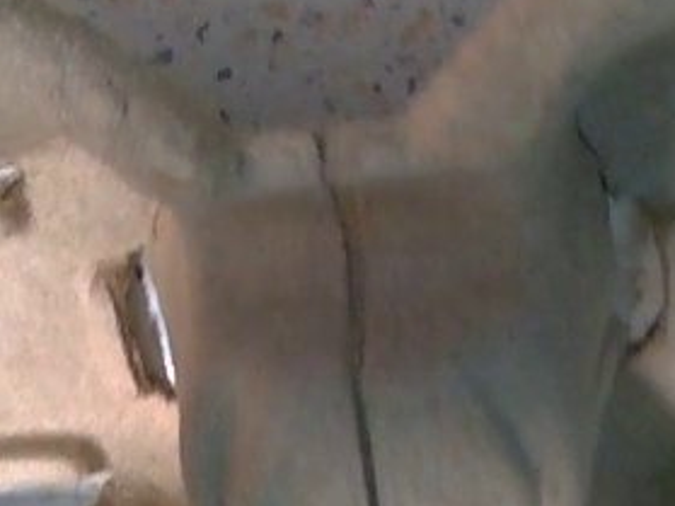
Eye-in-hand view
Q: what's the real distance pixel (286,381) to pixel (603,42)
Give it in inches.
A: 1.5 in
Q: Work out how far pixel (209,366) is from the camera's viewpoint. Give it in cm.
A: 8.3 cm
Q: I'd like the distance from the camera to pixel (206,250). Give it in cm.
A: 7.9 cm
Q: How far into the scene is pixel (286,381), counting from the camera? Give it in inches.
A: 3.2 in
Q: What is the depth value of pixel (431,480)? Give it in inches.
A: 3.3 in
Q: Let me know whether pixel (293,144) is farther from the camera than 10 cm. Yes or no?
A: No
